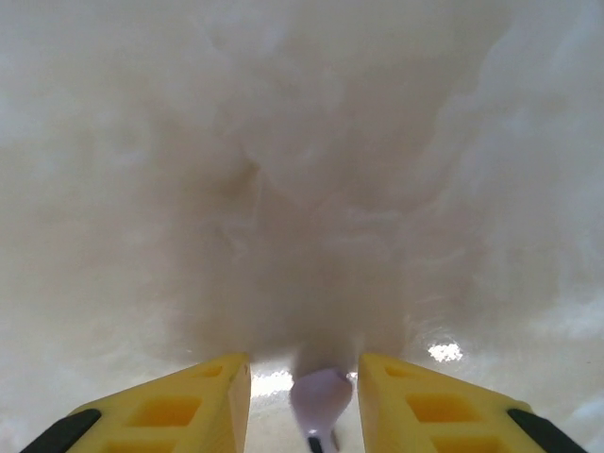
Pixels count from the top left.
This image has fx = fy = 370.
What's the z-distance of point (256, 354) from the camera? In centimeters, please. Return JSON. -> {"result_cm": 9.9}
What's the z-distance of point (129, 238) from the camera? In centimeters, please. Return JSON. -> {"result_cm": 9.2}
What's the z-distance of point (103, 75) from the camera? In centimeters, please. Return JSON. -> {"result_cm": 8.4}
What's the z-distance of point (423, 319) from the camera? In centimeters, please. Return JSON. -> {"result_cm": 9.7}
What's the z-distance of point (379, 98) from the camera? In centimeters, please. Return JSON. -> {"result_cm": 8.5}
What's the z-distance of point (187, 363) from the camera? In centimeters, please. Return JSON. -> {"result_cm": 10.0}
